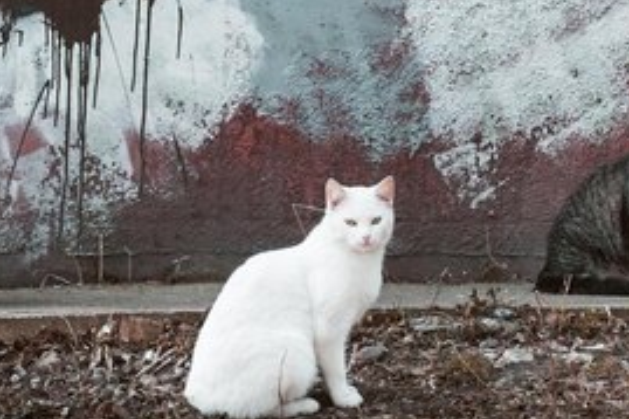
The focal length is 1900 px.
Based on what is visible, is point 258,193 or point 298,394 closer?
point 298,394

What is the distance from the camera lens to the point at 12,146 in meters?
8.24

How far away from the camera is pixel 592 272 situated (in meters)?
7.98

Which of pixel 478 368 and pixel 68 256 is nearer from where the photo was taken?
pixel 478 368

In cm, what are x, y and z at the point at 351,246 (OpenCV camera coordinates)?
(12, 12, 589)

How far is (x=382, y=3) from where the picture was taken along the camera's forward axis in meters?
8.41

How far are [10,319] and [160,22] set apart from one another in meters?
2.13

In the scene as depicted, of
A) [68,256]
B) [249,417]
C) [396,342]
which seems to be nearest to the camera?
[249,417]

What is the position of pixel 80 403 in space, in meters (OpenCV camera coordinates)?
(-0.74, 0.61, 5.99)

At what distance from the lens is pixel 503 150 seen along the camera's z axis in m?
8.51

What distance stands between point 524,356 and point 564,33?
2.38 m

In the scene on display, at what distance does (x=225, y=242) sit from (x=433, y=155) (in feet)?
3.28

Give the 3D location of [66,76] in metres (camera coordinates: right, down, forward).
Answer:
(-1.08, -0.58, 8.27)

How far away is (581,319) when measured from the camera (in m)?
7.03

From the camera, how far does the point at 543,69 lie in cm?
852

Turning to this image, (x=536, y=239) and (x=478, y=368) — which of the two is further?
(x=536, y=239)

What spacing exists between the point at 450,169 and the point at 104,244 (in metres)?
1.56

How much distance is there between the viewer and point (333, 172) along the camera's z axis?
8.39 meters

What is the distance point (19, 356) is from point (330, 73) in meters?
2.44

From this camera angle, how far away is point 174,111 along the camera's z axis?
8.33 m

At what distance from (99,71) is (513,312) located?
2.24 metres

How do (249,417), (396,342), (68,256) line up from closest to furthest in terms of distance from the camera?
1. (249,417)
2. (396,342)
3. (68,256)

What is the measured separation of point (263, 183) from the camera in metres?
8.37
